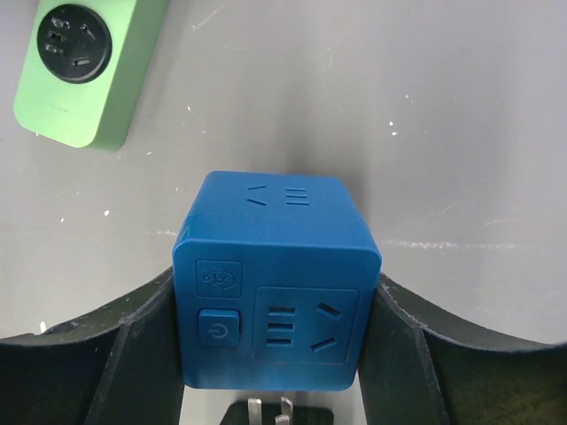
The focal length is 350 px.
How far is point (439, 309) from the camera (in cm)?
9.0
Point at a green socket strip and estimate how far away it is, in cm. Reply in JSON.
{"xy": [91, 46], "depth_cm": 16.9}
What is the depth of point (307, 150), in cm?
18.4
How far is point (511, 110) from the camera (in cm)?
16.6
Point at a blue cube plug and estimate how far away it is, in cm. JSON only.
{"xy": [278, 261], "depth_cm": 9.4}
